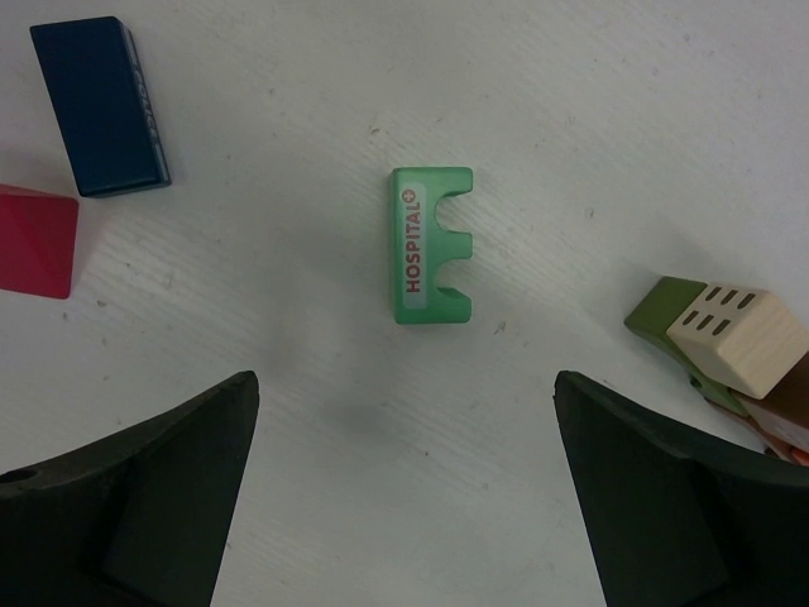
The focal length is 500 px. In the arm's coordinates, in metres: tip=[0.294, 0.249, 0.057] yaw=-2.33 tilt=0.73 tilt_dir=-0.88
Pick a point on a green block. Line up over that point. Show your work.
Green block: pixel (425, 245)
Where the gripper would land: (395, 329)
Error right in the image ≈ 0.009 m
Error up in the image ≈ 0.037 m
Image right, in the arm's axes = (cos(yaw), sin(yaw)) = (cos(-2.33), sin(-2.33)) = (-0.688, -0.725)
Image up, in the arm's axes = (-sin(yaw), cos(yaw)) = (0.725, -0.688)
Move = error right × image right + error up × image up = 0.009 × (-0.688, -0.725) + 0.037 × (0.725, -0.688) = (0.021, -0.032) m
Goal = tip + move = (0.294, 0.249) + (0.021, -0.032) = (0.315, 0.217) m
Distance to move = √(0.021² + (-0.032)²) = 0.038 m
Lined up before moving (within 0.02 m)? 0.038 ≥ 0.02, so no
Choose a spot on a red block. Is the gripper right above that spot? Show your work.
Red block: pixel (38, 221)
Where the gripper would land: (395, 329)
Error right in the image ≈ -0.131 m
Error up in the image ≈ 0.045 m
Image right, in the arm's axes = (cos(yaw), sin(yaw)) = (cos(-2.33), sin(-2.33)) = (-0.688, -0.725)
Image up, in the arm's axes = (-sin(yaw), cos(yaw)) = (0.725, -0.688)
Move = error right × image right + error up × image up = -0.131 × (-0.688, -0.725) + 0.045 × (0.725, -0.688) = (0.123, 0.064) m
Goal = tip + move = (0.294, 0.249) + (0.123, 0.064) = (0.417, 0.313) m
Distance to move = √(0.123² + 0.064²) = 0.139 m
Lined up (within 0.02 m)? 0.139 ≥ 0.02, so no
